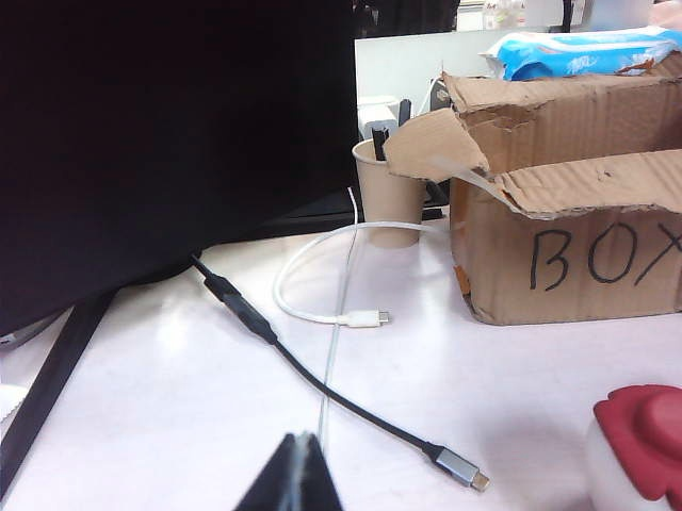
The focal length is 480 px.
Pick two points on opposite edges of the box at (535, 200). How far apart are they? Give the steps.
True span ≈ 19.6 cm
Edge pixels: (532, 82), (540, 322)
Span in the image = √((540 - 532)² + (322 - 82)²) = 240 px
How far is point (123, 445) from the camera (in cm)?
29.3
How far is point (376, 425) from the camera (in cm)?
29.4
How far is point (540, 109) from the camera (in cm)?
38.0
